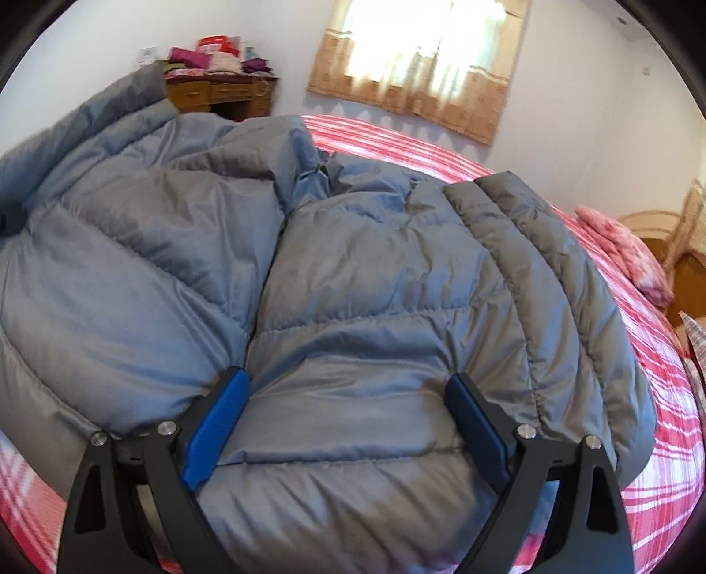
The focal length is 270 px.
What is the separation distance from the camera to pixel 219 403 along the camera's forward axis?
82mm

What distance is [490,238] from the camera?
6.11 inches

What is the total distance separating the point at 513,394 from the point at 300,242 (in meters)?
0.128

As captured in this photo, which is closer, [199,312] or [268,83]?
[199,312]

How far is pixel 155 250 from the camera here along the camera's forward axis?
92 mm

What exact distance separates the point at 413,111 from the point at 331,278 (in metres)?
2.103

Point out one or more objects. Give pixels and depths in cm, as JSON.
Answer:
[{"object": "jacket", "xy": [375, 265], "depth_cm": 12.8}]

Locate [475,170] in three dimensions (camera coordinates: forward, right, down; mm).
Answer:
(806, 473, -471)

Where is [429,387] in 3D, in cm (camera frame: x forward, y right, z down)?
(10.8, 3.7, 3.7)

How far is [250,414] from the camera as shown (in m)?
0.097

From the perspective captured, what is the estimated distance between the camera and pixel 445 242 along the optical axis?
14.6cm

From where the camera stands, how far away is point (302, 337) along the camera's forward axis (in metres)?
0.112

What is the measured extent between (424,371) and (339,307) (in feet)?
0.151

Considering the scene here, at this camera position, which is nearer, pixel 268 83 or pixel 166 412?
pixel 166 412

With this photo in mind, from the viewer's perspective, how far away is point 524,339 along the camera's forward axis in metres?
0.108

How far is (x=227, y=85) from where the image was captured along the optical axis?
4.260 feet

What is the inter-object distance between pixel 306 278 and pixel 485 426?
0.095 metres

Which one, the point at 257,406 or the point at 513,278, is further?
the point at 513,278
